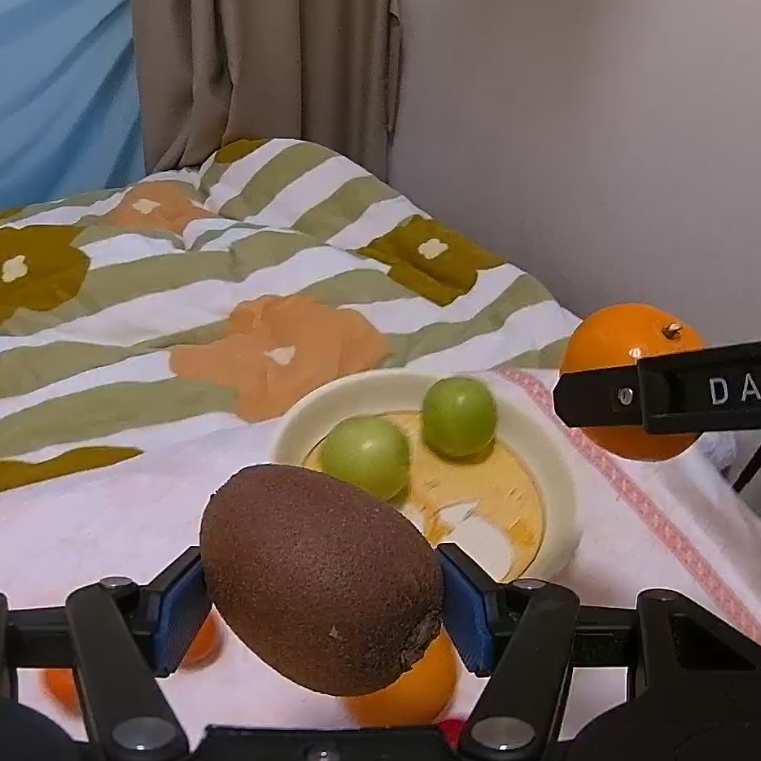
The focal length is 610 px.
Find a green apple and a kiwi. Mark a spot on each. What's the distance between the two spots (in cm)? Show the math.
Green apple: pixel (368, 452), depth: about 35.0 cm
Kiwi: pixel (318, 574), depth: about 12.2 cm
Gap across the image: about 2.9 cm
Depth gap = 35.0 - 12.2 = 22.8 cm
Straight-line distance = sqrt(gap across the image^2 + depth gap^2) = sqrt(2.9^2 + 22.8^2) = 23.0 cm
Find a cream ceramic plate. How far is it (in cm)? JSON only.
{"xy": [504, 508], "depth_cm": 37.5}
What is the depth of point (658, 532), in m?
0.369
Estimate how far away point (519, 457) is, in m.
0.404
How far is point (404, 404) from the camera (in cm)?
43.2
